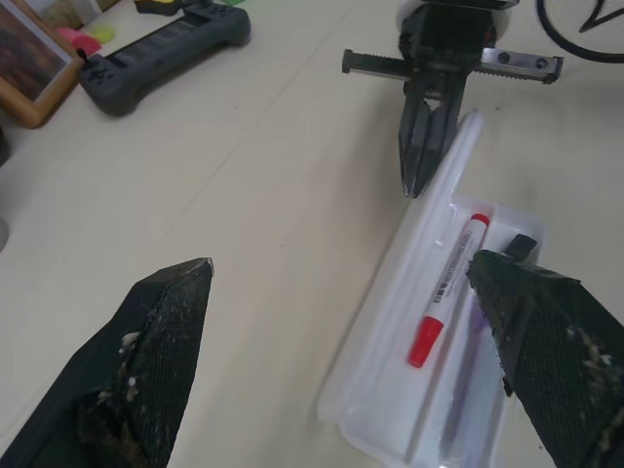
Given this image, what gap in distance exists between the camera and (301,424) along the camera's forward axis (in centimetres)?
24.0

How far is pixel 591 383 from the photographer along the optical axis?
0.061 meters

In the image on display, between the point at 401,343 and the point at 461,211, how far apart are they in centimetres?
12.4

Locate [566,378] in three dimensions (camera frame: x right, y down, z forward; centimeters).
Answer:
(4.4, 2.5, 6.6)

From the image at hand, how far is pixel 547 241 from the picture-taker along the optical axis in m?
0.294

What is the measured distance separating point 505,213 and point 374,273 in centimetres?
12.2

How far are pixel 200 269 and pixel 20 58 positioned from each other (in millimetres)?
533

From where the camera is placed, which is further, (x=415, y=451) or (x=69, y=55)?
(x=69, y=55)

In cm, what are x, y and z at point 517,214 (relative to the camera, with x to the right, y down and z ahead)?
(16.6, -1.8, 31.2)

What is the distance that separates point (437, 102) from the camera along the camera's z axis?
235mm

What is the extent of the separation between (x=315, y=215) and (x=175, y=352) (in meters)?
0.259

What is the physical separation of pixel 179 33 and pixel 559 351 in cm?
51.9

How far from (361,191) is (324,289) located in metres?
0.098

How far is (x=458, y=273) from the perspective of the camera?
0.284m

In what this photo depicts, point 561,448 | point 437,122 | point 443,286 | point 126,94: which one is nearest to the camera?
point 561,448

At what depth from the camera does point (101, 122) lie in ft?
1.501

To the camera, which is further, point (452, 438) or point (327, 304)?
point (327, 304)

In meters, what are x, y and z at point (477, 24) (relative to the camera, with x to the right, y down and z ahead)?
(0.092, -0.118, 0.212)

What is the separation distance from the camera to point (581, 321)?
0.211 feet

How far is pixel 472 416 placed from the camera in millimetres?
233

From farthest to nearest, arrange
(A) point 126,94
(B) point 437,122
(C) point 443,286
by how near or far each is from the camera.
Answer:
(A) point 126,94 → (C) point 443,286 → (B) point 437,122

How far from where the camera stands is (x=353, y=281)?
291mm

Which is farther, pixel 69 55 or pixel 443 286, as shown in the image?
pixel 69 55
